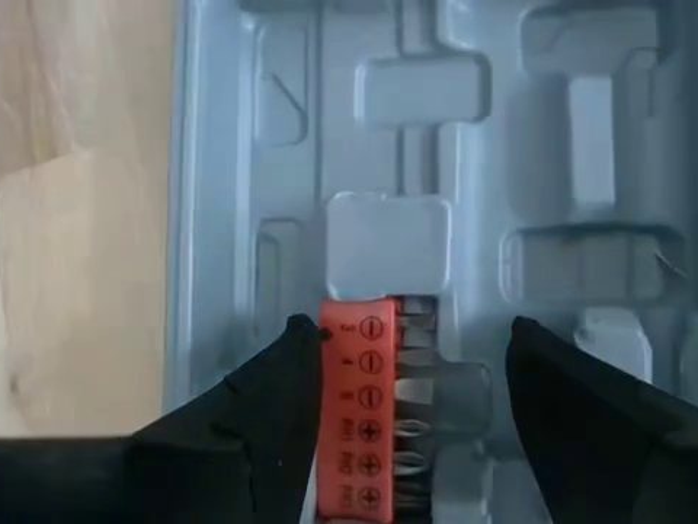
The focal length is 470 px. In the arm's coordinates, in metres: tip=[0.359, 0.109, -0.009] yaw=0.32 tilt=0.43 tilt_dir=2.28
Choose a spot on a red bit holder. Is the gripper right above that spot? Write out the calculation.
Red bit holder: pixel (358, 422)
Going straight down, the gripper lands at: (421, 344)
Offset right in the image: about -0.012 m
Offset up in the image: about -0.014 m
Image right, in the arm's axes = (cos(yaw), sin(yaw)) = (cos(0.32), sin(0.32)) = (0.949, 0.315)
Image up, in the arm's axes = (-sin(yaw), cos(yaw)) = (-0.315, 0.949)
Move = offset right * image right + offset up * image up = -0.012 * (0.949, 0.315) + (-0.014) * (-0.315, 0.949) = (-0.007, -0.017) m
Goal = tip + move = (0.359, 0.109) + (-0.007, -0.017) = (0.352, 0.092) m
Length of the move = sqrt((-0.007)^2 + (-0.017)^2) = 0.018 m
Lined up (within 0.02 m)? 0.018 < 0.02, so yes
